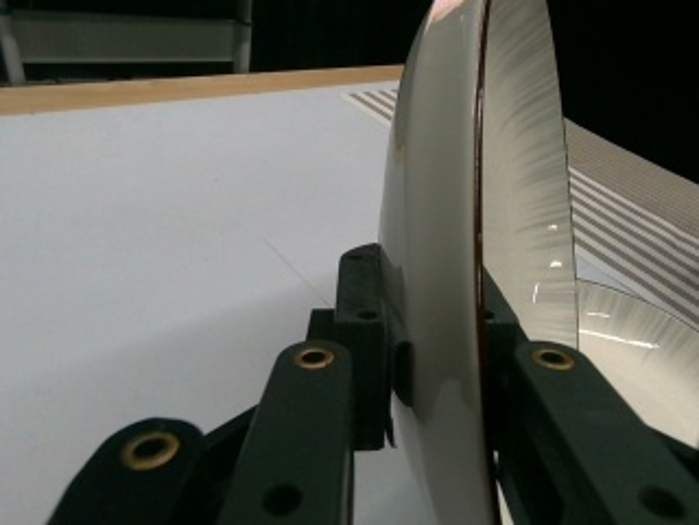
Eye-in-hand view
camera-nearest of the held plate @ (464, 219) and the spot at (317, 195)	the held plate @ (464, 219)
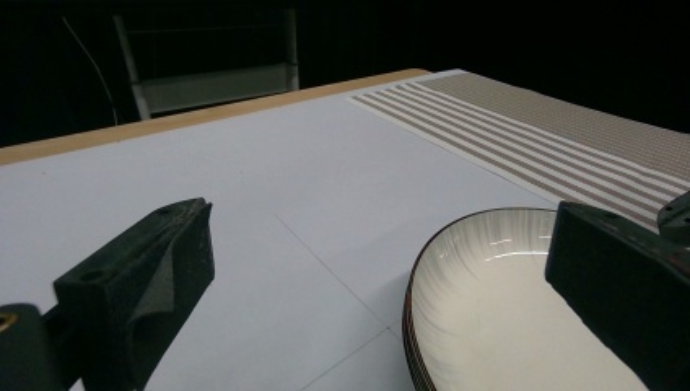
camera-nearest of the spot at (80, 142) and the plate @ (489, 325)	the plate @ (489, 325)
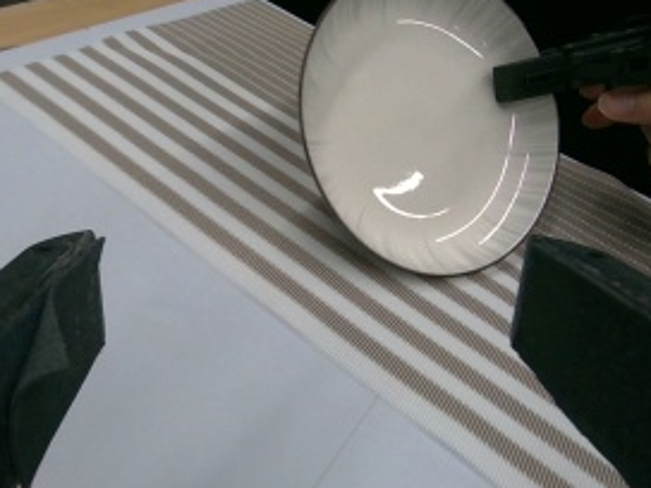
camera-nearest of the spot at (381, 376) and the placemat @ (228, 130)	the spot at (381, 376)
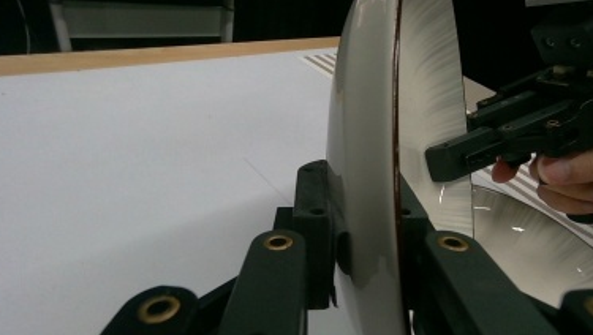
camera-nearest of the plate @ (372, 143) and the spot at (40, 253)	the plate @ (372, 143)
